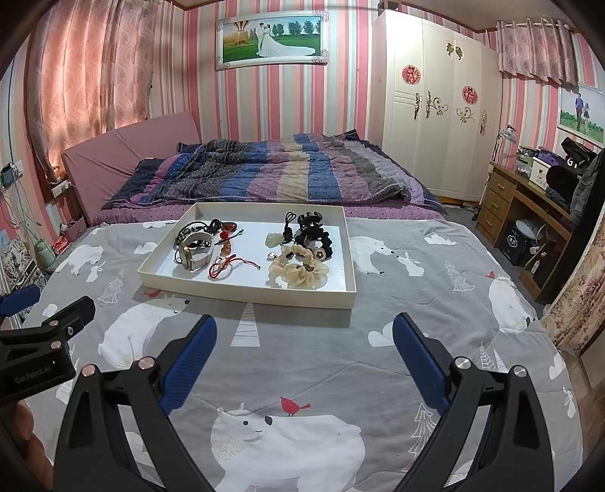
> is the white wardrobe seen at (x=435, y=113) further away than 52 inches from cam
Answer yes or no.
yes
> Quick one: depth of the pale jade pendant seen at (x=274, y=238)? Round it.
approx. 16 inches
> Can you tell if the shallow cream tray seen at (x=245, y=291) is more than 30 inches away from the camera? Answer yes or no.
no
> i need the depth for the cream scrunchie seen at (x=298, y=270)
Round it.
approx. 13 inches
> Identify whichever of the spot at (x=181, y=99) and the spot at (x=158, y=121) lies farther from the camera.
the spot at (x=181, y=99)
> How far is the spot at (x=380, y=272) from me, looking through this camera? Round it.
approx. 14 inches
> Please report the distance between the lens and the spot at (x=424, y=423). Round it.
approx. 7 inches
